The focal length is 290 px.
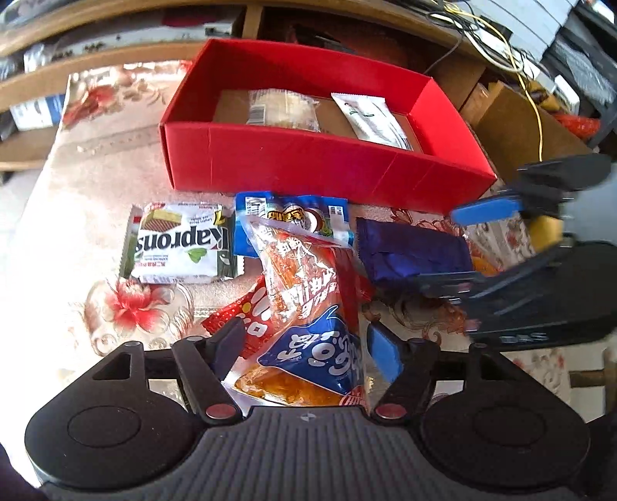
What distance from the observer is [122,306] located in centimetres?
16.4

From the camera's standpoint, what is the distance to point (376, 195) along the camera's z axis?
24.1cm

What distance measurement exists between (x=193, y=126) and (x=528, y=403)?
0.21 m

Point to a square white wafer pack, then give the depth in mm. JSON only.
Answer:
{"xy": [181, 246], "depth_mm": 177}

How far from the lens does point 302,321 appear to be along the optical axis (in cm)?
11.7

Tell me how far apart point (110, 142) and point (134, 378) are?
266 mm

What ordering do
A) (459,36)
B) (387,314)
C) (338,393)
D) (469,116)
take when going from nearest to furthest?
(338,393) → (387,314) → (459,36) → (469,116)

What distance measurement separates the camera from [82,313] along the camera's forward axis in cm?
15.3

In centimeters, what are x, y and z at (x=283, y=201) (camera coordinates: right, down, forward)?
(-1.9, -4.6, 22.2)

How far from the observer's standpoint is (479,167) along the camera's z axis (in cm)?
23.7

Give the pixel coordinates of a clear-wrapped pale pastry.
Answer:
(283,108)

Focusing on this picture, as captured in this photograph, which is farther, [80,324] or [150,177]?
[150,177]

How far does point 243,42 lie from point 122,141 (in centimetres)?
17.1

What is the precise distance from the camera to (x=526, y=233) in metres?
0.30

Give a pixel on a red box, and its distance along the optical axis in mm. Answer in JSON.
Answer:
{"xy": [308, 162], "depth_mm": 202}

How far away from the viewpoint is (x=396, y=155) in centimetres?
19.7

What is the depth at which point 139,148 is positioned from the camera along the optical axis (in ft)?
0.75

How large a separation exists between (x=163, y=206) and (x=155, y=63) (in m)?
0.25

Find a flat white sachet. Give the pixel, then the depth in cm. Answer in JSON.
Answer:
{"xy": [372, 119], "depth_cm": 28.9}

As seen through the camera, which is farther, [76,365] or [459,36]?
[459,36]

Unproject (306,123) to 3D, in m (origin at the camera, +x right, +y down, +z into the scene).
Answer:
(-0.001, -0.115, 0.224)

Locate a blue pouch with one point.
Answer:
(292, 219)
